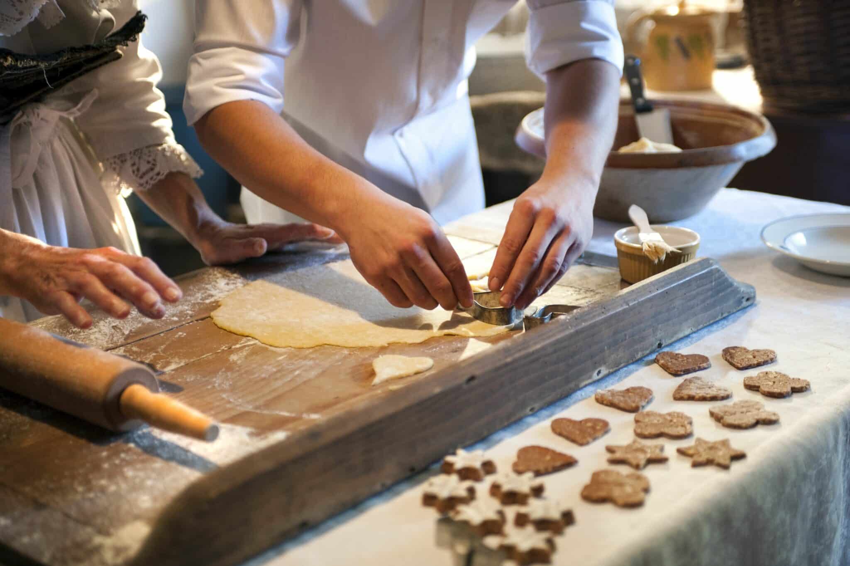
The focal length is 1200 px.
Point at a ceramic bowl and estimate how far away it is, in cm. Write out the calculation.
Pixel: (670, 172)
Endpoints: (520, 146), (775, 143)
Size in pixels = √((775 − 520)² + (146 − 143)²) = 255 px
Real size ≈ 32.6 cm
Depth = focal length × real size / size in pixels = 1200 × 32.6 / 255 = 153.4 cm
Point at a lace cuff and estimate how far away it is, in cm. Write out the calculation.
Pixel: (150, 166)
Endpoints: (107, 173), (193, 159)
Size in pixels = √((193 − 107)² + (173 − 159)²) = 87 px
Real size ≈ 10.7 cm
Depth = focal length × real size / size in pixels = 1200 × 10.7 / 87 = 147.6 cm
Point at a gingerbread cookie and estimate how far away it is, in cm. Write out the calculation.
Pixel: (743, 415)
Endpoints: (708, 412), (778, 415)
Size in pixels = √((778 − 708)² + (415 − 412)²) = 70 px
Real size ≈ 6.2 cm
Depth = focal length × real size / size in pixels = 1200 × 6.2 / 70 = 106.3 cm
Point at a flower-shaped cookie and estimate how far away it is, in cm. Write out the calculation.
Pixel: (616, 488)
Endpoints: (582, 488), (648, 488)
Size in pixels = 648 − 582 = 66 px
Real size ≈ 5.3 cm
Depth = focal length × real size / size in pixels = 1200 × 5.3 / 66 = 96.4 cm
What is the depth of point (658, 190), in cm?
152.1
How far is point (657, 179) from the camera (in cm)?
150.3
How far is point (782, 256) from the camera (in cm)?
143.2
